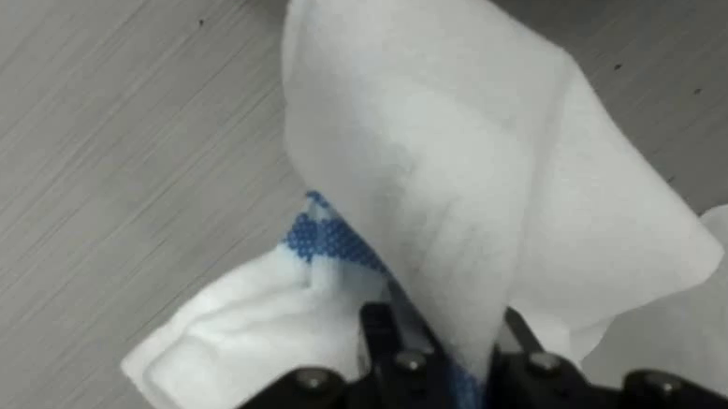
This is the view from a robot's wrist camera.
3D dist the cloth at (410, 114) to pixel (130, 11) (inches): 7.7
measured depth of pixel (252, 80) (inches): 12.4
est. distance pixel (66, 200) to pixel (355, 284) (inches): 8.0
the cloth at (410, 114) depth (inches): 5.8
